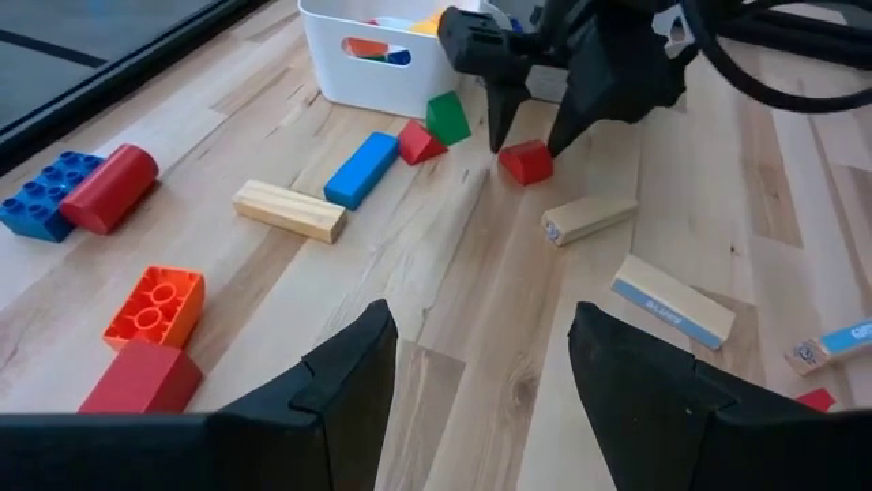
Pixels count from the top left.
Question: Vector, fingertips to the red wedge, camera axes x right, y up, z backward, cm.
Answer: (-2.8, 10.8, -25.1)

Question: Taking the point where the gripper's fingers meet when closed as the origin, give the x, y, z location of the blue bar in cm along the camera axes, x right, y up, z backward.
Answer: (-6.9, 8.2, -22.8)

